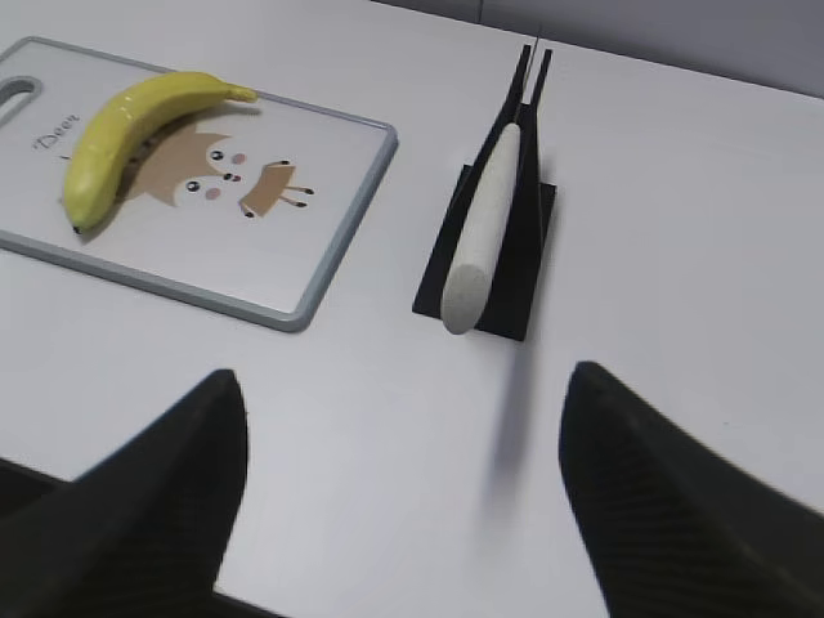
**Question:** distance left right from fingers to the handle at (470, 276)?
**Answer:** 29 mm right or so.

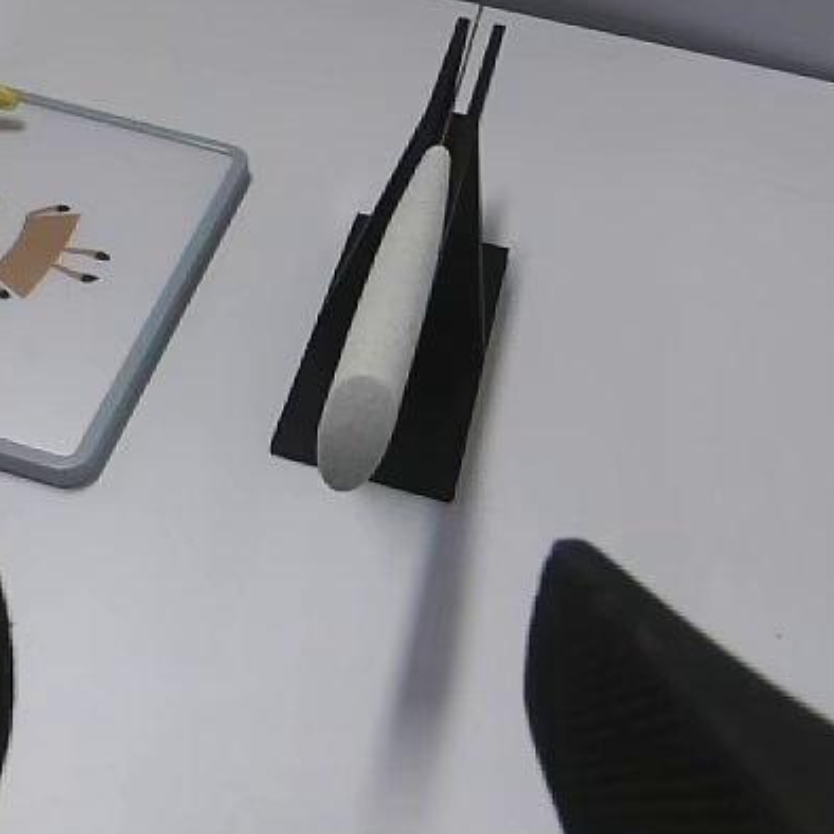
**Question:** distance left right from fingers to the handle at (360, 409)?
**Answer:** 24 mm right or so.

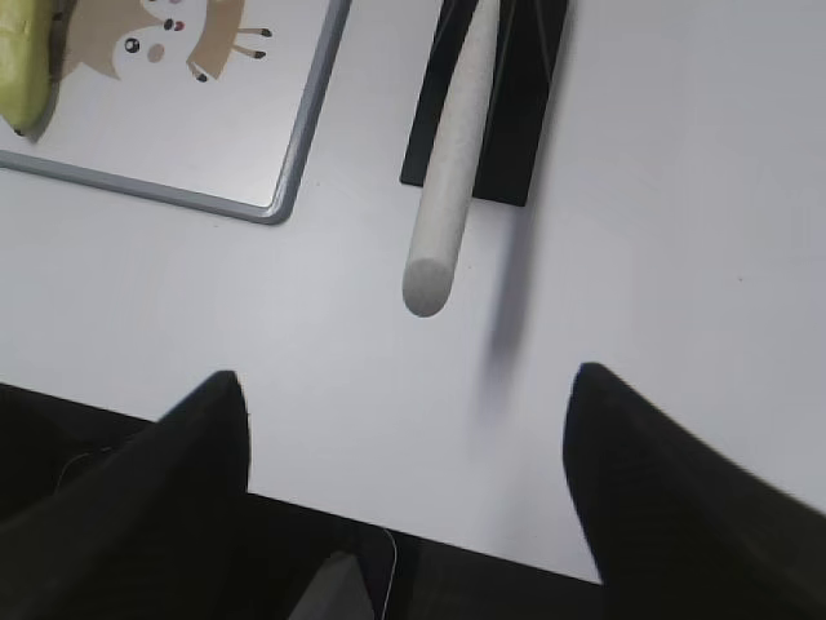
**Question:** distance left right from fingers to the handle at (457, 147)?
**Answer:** 20 mm right or so.

